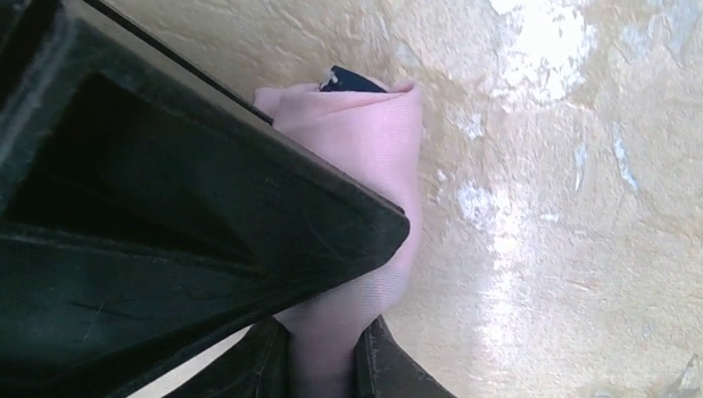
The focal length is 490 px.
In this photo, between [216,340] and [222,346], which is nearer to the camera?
[216,340]

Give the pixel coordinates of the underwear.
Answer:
(366, 180)

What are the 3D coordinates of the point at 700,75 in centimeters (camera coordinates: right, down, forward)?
(9.4, -3.3, 13.3)

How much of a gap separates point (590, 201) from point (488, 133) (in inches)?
1.48

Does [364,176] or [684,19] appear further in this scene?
[684,19]

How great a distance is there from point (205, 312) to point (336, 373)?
1.04 inches

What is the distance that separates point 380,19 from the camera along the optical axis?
0.13m

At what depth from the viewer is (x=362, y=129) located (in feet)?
0.34

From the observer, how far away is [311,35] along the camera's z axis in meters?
0.13

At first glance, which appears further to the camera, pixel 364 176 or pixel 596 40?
pixel 596 40

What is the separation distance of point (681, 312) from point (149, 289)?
0.16m

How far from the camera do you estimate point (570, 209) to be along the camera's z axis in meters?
0.14

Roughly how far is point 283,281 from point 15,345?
44mm

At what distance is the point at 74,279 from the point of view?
7.1 cm

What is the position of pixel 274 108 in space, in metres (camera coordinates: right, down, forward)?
(-0.019, -0.022, 0.124)

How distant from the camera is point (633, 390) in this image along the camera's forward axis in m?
0.16

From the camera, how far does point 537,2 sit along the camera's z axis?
0.420 feet

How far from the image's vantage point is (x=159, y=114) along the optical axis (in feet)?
0.22
